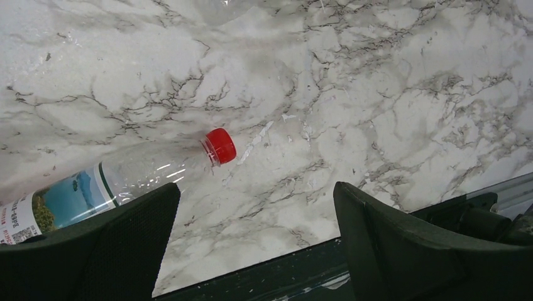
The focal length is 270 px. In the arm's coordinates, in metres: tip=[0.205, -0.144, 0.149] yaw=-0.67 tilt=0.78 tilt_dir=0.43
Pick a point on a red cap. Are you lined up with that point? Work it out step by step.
Red cap: at (220, 142)
Where the gripper would land if lowered vertically: (212, 154)
Gap right in the image ≈ 0.008 m
Gap up in the image ≈ 0.010 m
Image right, in the arm's axes = (cos(yaw), sin(yaw)) = (cos(-0.67), sin(-0.67)) = (0.784, -0.621)
Image up, in the arm's axes = (-sin(yaw), cos(yaw)) = (0.621, 0.784)
Move = gap right × image right + gap up × image up = 0.008 × (0.784, -0.621) + 0.010 × (0.621, 0.784) = (0.012, 0.003) m
New position = tip + move = (0.205, -0.144) + (0.012, 0.003) = (0.217, -0.141) m
Distance to move = √(0.012² + 0.003²) = 0.012 m
Lined up (within 0.02 m)? 0.012 < 0.02, so yes
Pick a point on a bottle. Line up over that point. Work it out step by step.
Bottle: at (152, 164)
Where the gripper would land if lowered vertically: (212, 154)
Gap right in the image ≈ -0.049 m
Gap up in the image ≈ -0.009 m
Image right, in the arm's axes = (cos(yaw), sin(yaw)) = (cos(-0.67), sin(-0.67)) = (0.784, -0.621)
Image up, in the arm's axes = (-sin(yaw), cos(yaw)) = (0.621, 0.784)
Move = gap right × image right + gap up × image up = -0.049 × (0.784, -0.621) + (-0.009) × (0.621, 0.784) = (-0.044, 0.023) m
New position = tip + move = (0.205, -0.144) + (-0.044, 0.023) = (0.161, -0.121) m
Distance to move = √((-0.044)² + 0.023²) = 0.050 m
Lined up before the move (within 0.02 m)? 0.050 ≥ 0.02, so no
